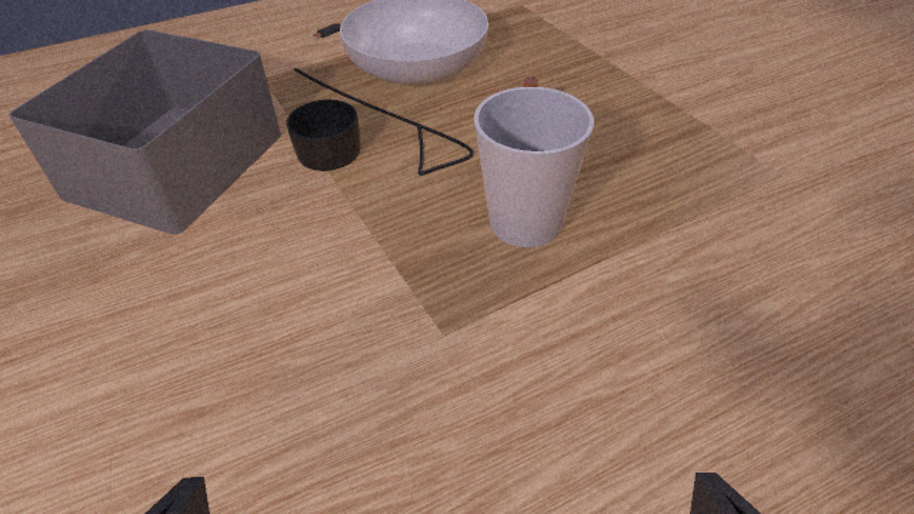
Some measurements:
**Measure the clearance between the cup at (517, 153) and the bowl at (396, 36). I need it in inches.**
6.4

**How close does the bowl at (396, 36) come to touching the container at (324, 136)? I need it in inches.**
2.5

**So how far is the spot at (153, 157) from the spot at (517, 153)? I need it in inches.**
10.6

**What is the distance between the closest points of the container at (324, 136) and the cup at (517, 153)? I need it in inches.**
5.4

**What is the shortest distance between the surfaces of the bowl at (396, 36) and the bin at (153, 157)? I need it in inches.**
3.9

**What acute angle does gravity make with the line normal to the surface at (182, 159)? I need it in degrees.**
90

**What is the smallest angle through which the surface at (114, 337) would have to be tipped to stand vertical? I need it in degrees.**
90

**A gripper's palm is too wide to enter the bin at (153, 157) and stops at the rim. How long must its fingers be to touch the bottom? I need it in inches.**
3.3

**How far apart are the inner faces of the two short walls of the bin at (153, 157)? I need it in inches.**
6.0

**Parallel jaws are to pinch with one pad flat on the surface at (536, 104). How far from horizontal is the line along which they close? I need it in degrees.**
8

